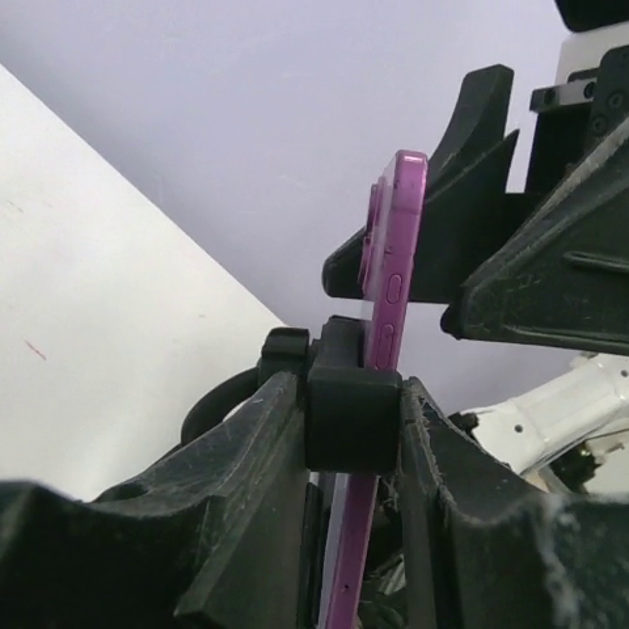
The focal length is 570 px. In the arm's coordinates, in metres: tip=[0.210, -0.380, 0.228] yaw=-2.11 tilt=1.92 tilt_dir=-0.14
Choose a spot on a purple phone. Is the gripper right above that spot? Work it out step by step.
Purple phone: at (396, 209)
Where the gripper would land: (352, 383)
Error right in the image: about -0.026 m, after correcting for the viewing angle (in raw pixels, the point is right of the landing spot)
Error up in the image: about -0.001 m
Image right, in the arm's axes = (cos(yaw), sin(yaw)) = (cos(-2.11), sin(-2.11)) = (-0.513, -0.858)
Image up, in the arm's axes = (-sin(yaw), cos(yaw)) = (0.858, -0.513)
Move = error right * image right + error up * image up = -0.026 * (-0.513, -0.858) + (-0.001) * (0.858, -0.513) = (0.012, 0.023) m
New position = tip + move = (0.210, -0.380) + (0.012, 0.023) = (0.222, -0.357) m
Distance to move = sqrt(0.012^2 + 0.023^2) = 0.026 m
Lined up (within 0.02 m)? 0.026 >= 0.02, so no
